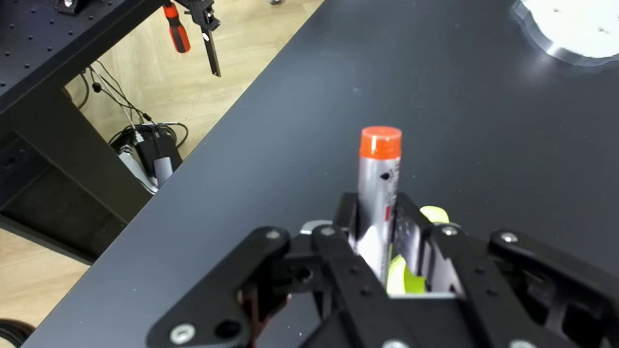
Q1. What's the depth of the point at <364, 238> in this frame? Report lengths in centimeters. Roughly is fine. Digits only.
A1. 17

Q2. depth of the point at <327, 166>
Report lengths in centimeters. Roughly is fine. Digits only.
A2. 42

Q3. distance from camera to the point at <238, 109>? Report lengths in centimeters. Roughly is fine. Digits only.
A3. 45

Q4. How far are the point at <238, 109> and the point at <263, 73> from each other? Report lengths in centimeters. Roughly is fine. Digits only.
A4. 7

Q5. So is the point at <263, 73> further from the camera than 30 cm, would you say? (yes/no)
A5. yes

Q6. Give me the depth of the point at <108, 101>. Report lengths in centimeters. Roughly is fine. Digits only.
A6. 132

